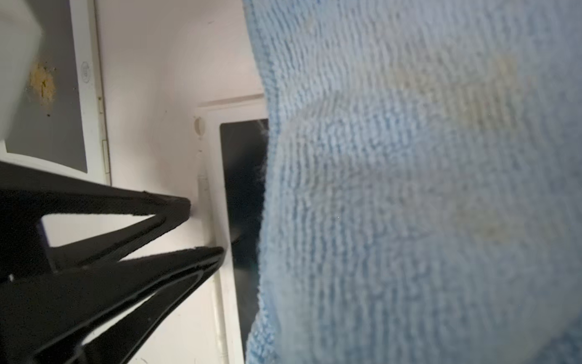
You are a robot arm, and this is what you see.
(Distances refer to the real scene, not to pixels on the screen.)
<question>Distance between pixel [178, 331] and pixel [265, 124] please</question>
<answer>6.0 inches</answer>
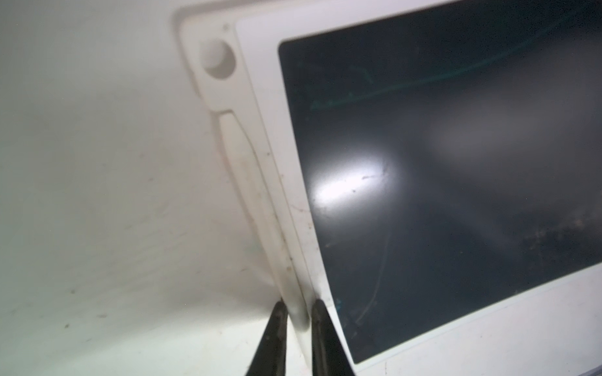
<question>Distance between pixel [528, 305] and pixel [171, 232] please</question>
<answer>7.5 inches</answer>
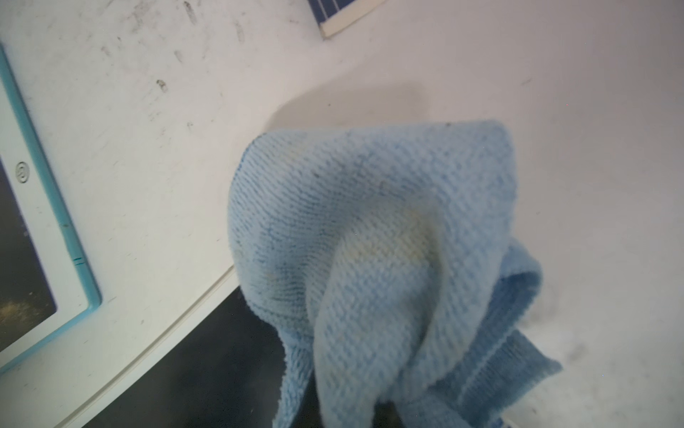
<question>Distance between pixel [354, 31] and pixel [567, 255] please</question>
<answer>4.9 inches</answer>
